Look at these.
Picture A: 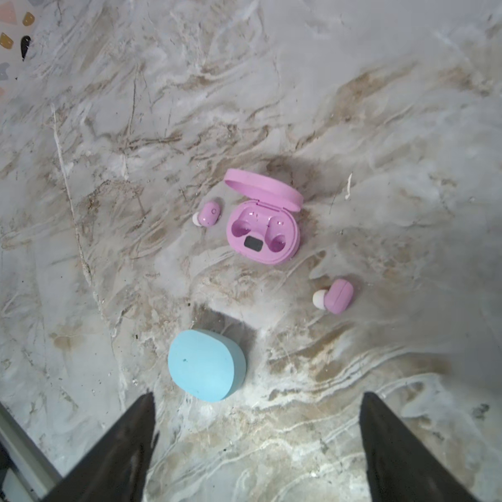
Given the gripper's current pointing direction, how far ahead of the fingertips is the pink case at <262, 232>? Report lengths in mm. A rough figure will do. About 130 millimeters.
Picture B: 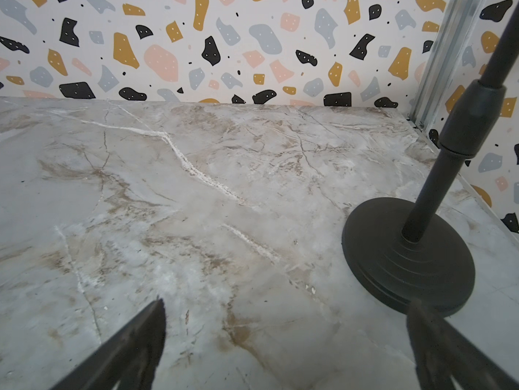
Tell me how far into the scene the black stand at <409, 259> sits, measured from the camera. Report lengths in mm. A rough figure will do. Approximately 208 millimeters.
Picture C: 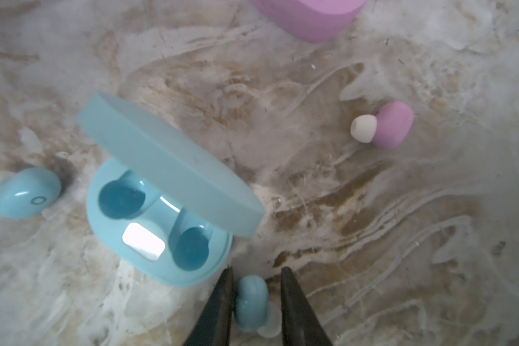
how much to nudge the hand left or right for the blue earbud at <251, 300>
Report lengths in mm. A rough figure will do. It's 1 millimeter left.
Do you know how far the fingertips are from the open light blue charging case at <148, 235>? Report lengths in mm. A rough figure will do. About 50 millimeters straight-line.
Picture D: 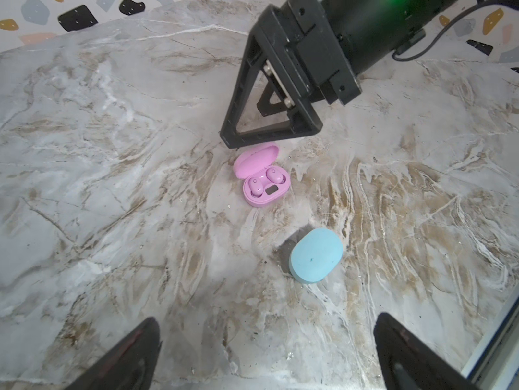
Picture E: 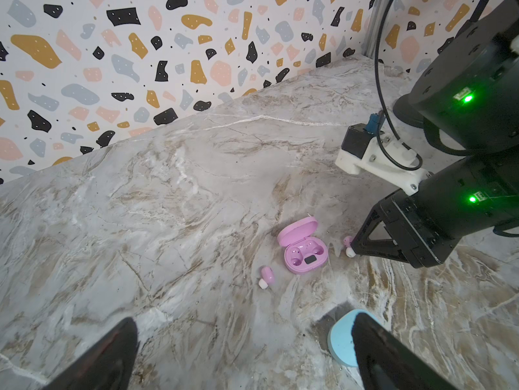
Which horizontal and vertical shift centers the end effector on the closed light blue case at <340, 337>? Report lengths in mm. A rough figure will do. Translate 103 millimeters right and 128 millimeters down.
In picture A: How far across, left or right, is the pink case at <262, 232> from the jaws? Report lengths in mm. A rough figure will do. Best guess: 6 millimeters right.
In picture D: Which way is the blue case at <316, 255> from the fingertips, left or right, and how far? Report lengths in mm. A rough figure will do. About 53 millimeters right.
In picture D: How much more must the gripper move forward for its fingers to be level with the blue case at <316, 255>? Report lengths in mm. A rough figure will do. Roughly 112 millimeters ahead of the tips.
